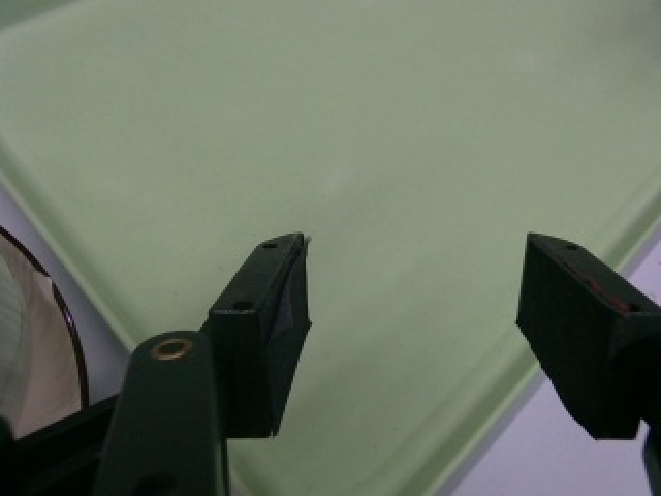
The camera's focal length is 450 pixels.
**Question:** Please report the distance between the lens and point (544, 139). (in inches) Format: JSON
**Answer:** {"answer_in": 8}

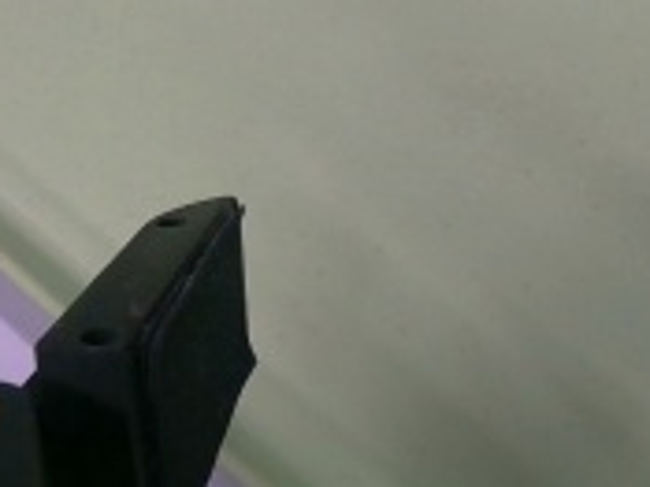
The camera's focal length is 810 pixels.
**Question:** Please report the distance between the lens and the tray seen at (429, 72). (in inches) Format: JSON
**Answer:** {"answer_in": 6}

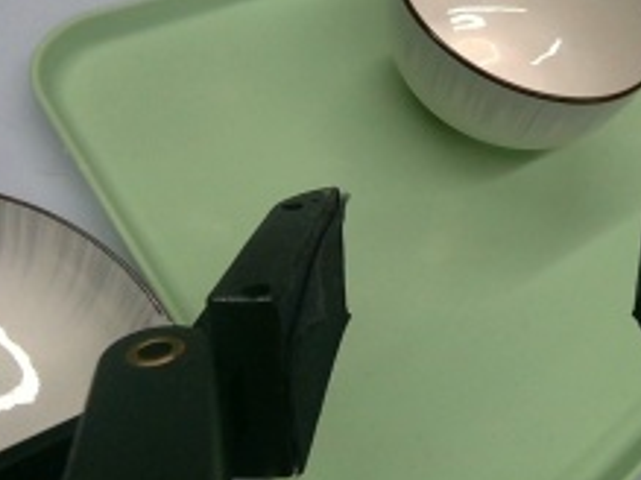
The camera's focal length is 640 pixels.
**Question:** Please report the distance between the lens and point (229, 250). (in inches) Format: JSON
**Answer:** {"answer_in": 10}

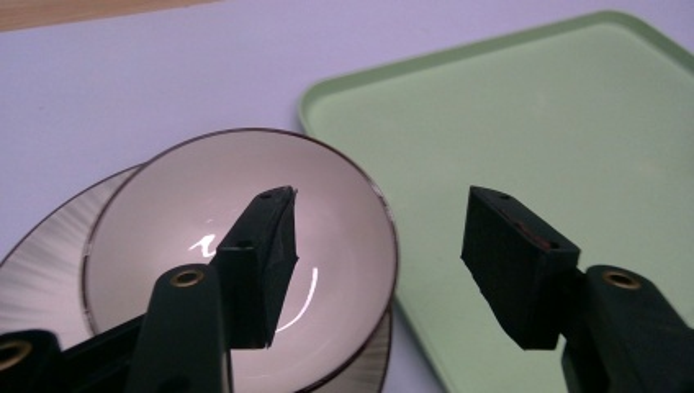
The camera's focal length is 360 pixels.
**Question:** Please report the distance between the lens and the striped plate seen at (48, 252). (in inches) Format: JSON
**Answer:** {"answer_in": 7}

